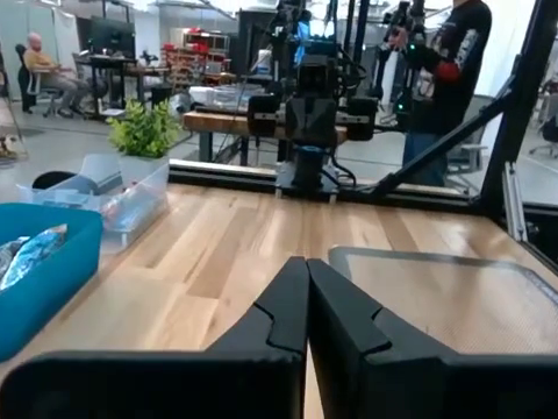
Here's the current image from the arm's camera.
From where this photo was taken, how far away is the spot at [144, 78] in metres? The depth is 4.33 m.
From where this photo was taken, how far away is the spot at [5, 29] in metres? The depth is 4.07 m.
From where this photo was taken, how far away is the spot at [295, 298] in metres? The depth is 0.08 m.
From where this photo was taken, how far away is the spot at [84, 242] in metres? The depth is 0.40 m.
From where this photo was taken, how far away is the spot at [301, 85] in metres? The depth is 0.59 m.
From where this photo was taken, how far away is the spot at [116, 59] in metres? The depth is 4.24 m.
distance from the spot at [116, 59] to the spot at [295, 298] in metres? I get 4.86 m.
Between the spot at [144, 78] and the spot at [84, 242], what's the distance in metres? The distance is about 4.43 m.
